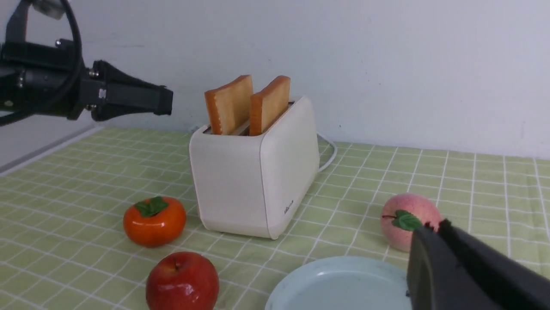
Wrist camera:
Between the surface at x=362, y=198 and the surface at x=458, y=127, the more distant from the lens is the surface at x=458, y=127.
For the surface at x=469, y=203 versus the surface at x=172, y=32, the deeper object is the surface at x=172, y=32.
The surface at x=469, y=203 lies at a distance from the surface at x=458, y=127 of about 211 millimetres.
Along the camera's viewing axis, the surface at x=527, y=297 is 76 millimetres out.
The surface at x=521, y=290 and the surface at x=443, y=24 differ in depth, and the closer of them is the surface at x=521, y=290.
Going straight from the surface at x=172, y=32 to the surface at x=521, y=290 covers 974 millimetres.
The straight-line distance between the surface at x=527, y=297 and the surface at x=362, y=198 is 581 millimetres.
